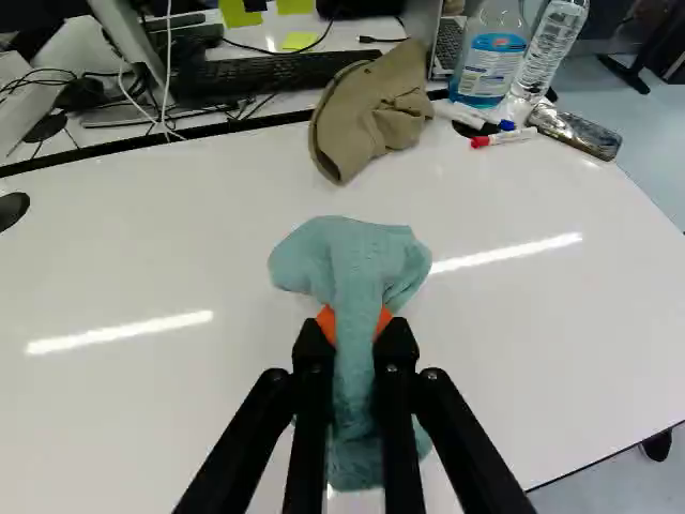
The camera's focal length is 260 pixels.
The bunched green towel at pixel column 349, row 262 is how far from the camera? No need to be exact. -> It's 14 cm away.
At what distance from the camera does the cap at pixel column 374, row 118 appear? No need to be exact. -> Close to 43 cm.
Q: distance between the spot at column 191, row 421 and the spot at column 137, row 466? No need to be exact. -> Around 6 cm.
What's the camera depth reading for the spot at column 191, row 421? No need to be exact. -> The depth is 25 cm.
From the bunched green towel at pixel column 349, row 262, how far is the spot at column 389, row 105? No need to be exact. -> It comes to 43 cm.
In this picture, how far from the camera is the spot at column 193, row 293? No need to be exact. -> Somewhere near 32 cm.
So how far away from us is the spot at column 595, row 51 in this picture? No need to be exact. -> About 219 cm.
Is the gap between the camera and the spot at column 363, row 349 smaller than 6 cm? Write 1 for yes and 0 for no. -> 0
